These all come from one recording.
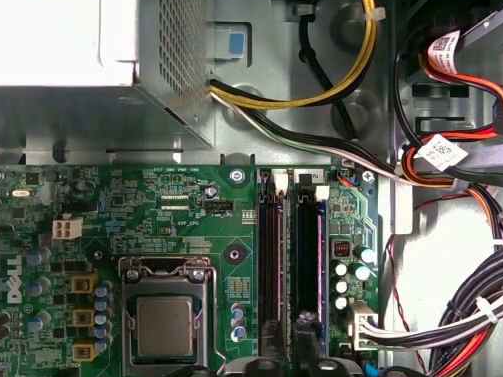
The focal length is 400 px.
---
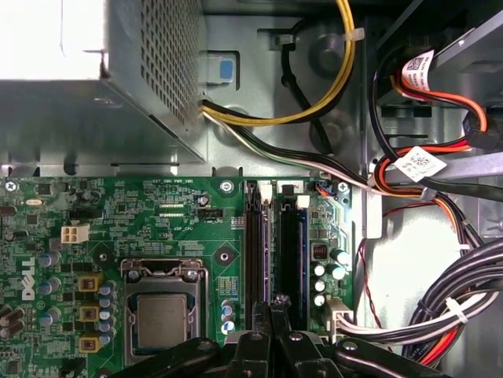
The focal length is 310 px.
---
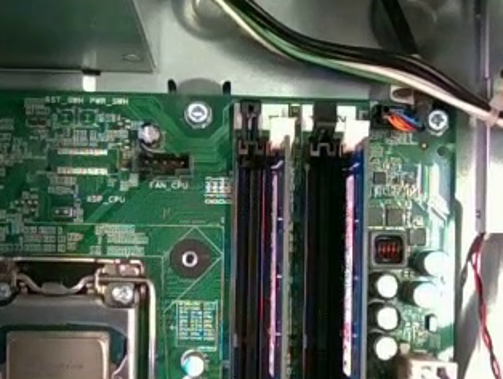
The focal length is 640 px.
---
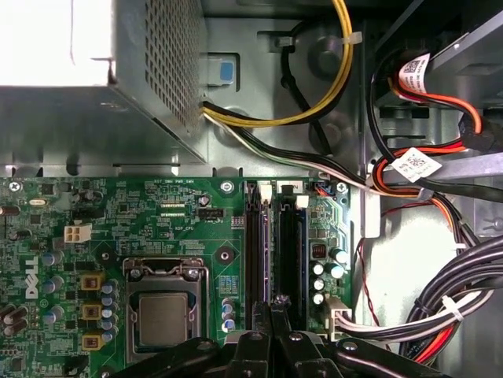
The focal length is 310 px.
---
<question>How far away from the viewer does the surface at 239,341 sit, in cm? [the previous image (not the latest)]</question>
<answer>roughly 18.6 cm</answer>
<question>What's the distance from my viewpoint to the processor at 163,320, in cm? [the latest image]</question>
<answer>roughly 19.1 cm</answer>
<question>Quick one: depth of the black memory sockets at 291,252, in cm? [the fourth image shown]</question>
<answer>roughly 18.7 cm</answer>
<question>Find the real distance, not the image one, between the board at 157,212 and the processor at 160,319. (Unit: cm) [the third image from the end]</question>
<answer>roughly 6.5 cm</answer>
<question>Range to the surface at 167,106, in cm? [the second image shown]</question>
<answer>roughly 9.9 cm</answer>
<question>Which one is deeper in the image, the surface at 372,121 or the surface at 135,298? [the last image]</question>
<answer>the surface at 135,298</answer>
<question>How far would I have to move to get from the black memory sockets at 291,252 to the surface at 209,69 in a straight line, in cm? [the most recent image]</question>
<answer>roughly 13.1 cm</answer>
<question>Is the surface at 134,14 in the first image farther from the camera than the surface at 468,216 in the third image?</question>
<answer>no</answer>
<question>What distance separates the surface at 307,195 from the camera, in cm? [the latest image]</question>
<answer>roughly 19.9 cm</answer>
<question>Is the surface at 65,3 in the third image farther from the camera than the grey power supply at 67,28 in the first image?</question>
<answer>yes</answer>
